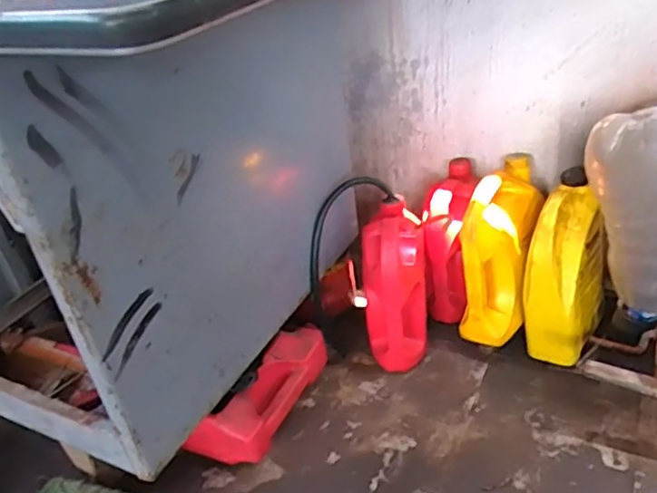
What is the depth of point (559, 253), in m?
1.07
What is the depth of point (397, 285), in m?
1.10
